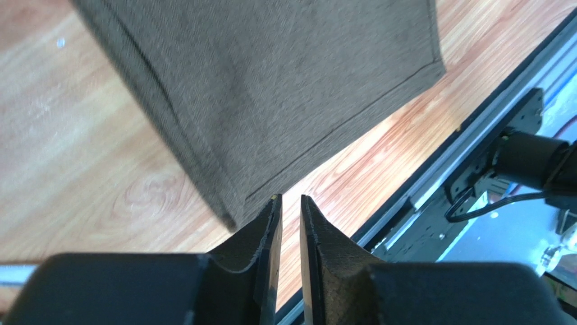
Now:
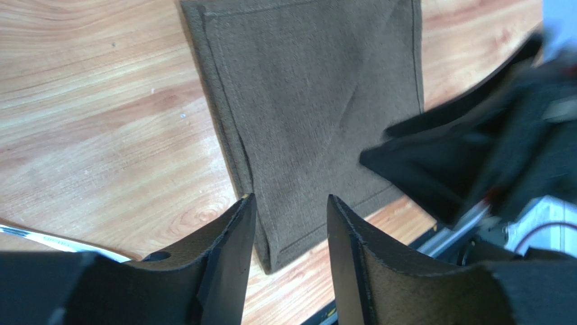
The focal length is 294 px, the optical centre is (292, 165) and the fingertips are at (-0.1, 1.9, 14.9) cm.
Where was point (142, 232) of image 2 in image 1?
[73, 228]
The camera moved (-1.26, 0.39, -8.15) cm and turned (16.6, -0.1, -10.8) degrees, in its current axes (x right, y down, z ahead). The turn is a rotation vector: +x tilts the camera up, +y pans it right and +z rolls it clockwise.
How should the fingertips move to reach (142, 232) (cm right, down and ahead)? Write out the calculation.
In image 1: (73, 228)
Lens distortion: small
Without the rotation = (73, 228) rotated by (-16.6, 0.1, 10.8) degrees = (37, 276)
Disparity in x = 37 − 142 = -105 px
Pixels from centre = 37 − 292 = -255 px
Depth = (focal length × move right − pixels from centre × move ahead) / disparity = (294 × (-1.26) − (-255) × (-8.15)) / (-105) = (-370.44 − 2078.25) / (-105) = -2448.69 / (-105) = 23.3 cm
Right of the camera = (x − centre x) × depth / focal length = (142 − 292) × 23.3 / 294 = -11.9 cm
Down from the camera = (y − centre y) × depth / focal length = (232 − 165) × 23.3 / 294 = 5.3 cm
From the fingertips = (right, down, depth) − fingertips = (-11.9, 5.3, 23.3) − (-0.1, 1.9, 14.9) = (-11.8, 3.4, 8.4) cm
Between the fingers? no
